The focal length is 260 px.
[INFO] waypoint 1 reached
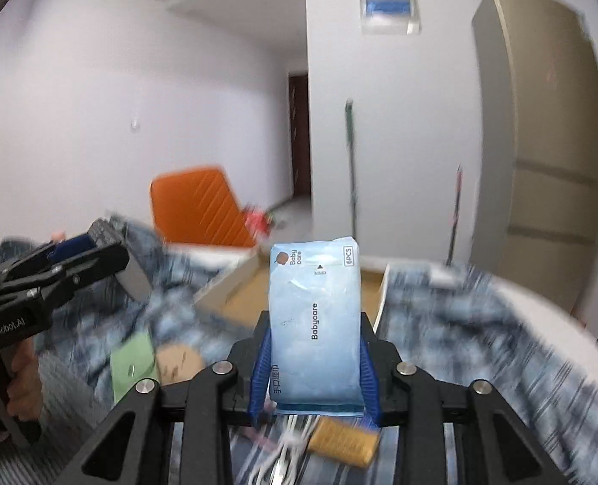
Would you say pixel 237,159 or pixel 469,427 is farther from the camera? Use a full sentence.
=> From the camera's viewpoint, the farther of pixel 237,159 and pixel 469,427 is pixel 237,159.
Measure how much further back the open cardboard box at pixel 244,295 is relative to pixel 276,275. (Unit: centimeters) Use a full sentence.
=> Seen from the camera, the open cardboard box at pixel 244,295 lies further off than pixel 276,275 by about 30.5cm.
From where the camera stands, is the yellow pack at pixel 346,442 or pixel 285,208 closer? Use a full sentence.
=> Depth-wise, of the yellow pack at pixel 346,442 and pixel 285,208, the nearer is the yellow pack at pixel 346,442.
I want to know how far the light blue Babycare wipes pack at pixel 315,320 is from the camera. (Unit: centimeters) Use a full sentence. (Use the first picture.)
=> The photo places the light blue Babycare wipes pack at pixel 315,320 at a depth of 10.1cm.
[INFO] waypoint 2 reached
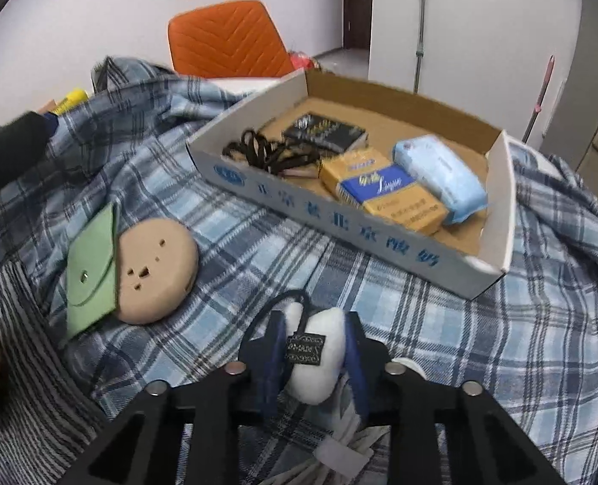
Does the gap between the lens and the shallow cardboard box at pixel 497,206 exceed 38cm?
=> No.
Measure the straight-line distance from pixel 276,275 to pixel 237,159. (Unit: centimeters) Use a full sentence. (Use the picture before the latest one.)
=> Between pixel 276,275 and pixel 237,159, the distance is 302.2cm.
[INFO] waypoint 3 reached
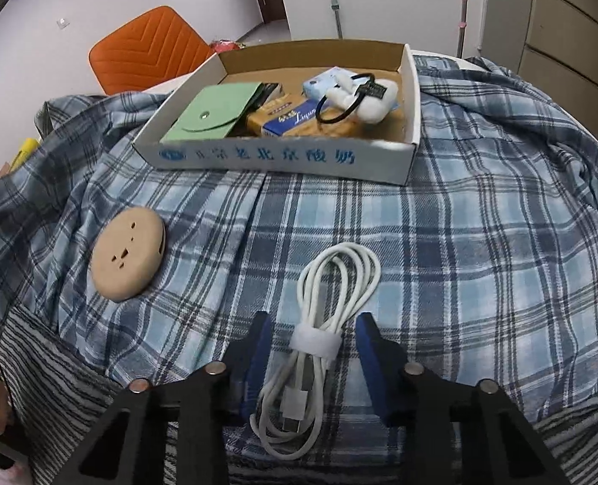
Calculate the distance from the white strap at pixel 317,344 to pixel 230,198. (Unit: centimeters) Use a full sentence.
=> Measured point to point, the white strap at pixel 317,344 and pixel 230,198 are 12.0cm apart.
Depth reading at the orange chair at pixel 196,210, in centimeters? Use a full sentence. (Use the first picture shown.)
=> From where the picture was taken, the orange chair at pixel 196,210 is about 99.3cm away.
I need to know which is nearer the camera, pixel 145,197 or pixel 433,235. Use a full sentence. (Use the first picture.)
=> Looking at pixel 145,197 and pixel 433,235, the camera sits closer to pixel 433,235.
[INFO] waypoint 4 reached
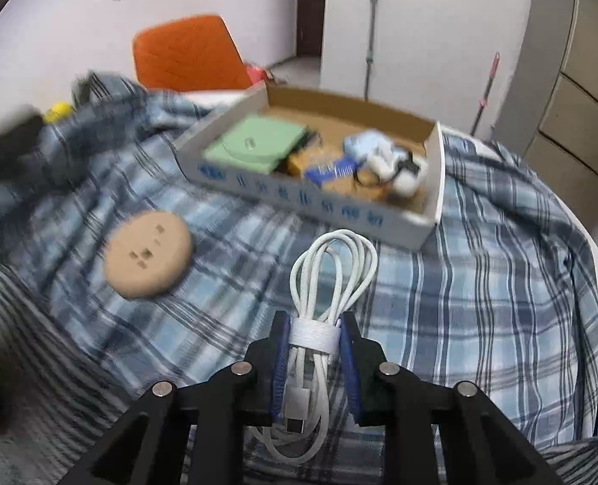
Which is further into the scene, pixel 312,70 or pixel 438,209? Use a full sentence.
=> Between pixel 312,70 and pixel 438,209, the more distant from the lens is pixel 312,70.
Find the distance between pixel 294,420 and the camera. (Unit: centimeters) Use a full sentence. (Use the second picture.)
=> Pixel 294,420 appears at a camera distance of 11.0cm.
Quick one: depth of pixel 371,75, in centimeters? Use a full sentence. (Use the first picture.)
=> The distance from the camera to pixel 371,75 is 115.6cm.
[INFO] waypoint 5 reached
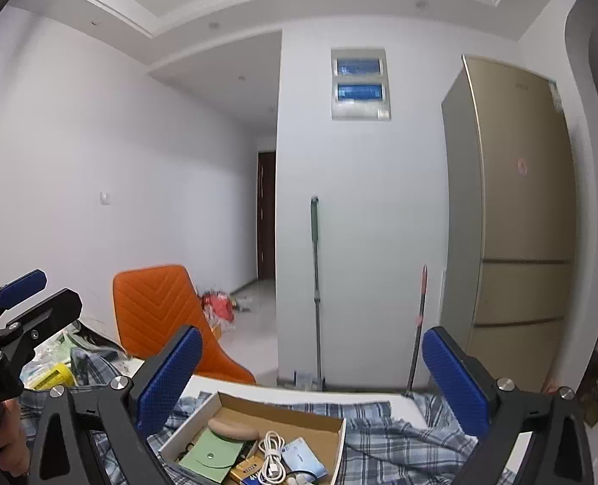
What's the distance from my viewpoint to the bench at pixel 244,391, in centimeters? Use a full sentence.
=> From where the picture was taken, the bench at pixel 244,391 is about 48.5cm away.
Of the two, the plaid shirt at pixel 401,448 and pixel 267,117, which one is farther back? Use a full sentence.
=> Of the plaid shirt at pixel 401,448 and pixel 267,117, the more remote from the camera is pixel 267,117.
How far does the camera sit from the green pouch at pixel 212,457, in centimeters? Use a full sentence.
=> Along the camera's viewing axis, the green pouch at pixel 212,457 is 26.3cm out.
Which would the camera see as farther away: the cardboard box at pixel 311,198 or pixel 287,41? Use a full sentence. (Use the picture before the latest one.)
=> In terms of distance to the camera, between the cardboard box at pixel 311,198 and pixel 287,41 the larger belongs to pixel 287,41.
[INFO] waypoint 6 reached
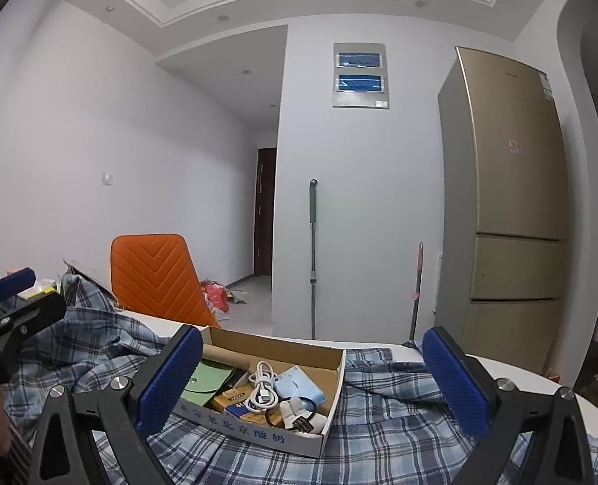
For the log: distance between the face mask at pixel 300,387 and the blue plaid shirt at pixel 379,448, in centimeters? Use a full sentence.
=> Taking depth into account, the face mask at pixel 300,387 and the blue plaid shirt at pixel 379,448 are 12.3cm apart.
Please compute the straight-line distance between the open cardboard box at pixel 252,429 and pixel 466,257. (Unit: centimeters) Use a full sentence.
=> The distance of the open cardboard box at pixel 252,429 from pixel 466,257 is about 99.8cm.
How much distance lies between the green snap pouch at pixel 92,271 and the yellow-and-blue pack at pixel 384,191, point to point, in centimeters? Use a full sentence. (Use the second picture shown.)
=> As the crow flies, the green snap pouch at pixel 92,271 to the yellow-and-blue pack at pixel 384,191 is 21.4cm.
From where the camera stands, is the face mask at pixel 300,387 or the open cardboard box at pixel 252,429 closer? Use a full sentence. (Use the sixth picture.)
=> Between the face mask at pixel 300,387 and the open cardboard box at pixel 252,429, the one that comes first in depth is the open cardboard box.
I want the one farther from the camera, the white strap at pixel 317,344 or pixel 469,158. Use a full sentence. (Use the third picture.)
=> Checking the white strap at pixel 317,344 against pixel 469,158, the farther from the camera turns out to be pixel 469,158.
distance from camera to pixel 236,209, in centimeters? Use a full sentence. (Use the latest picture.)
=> Pixel 236,209 has a depth from the camera of 374.0cm.
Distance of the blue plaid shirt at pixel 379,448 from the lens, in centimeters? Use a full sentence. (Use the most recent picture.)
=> Along the camera's viewing axis, the blue plaid shirt at pixel 379,448 is 19.8cm out.
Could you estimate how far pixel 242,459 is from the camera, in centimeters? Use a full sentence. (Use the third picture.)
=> Pixel 242,459 lies at roughly 9.3cm from the camera.
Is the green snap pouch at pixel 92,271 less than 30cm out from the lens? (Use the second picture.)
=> Yes.
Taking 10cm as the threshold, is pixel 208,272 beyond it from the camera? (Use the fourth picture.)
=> Yes.
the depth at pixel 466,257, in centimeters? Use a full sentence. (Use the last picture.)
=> Pixel 466,257 is at a depth of 89.0cm.
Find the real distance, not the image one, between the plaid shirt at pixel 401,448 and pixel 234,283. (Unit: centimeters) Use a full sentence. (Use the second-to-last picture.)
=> The Euclidean distance from the plaid shirt at pixel 401,448 to pixel 234,283 measures 354.9cm.
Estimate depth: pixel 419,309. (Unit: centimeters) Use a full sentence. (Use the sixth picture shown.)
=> The camera is separated from pixel 419,309 by 132.2cm.
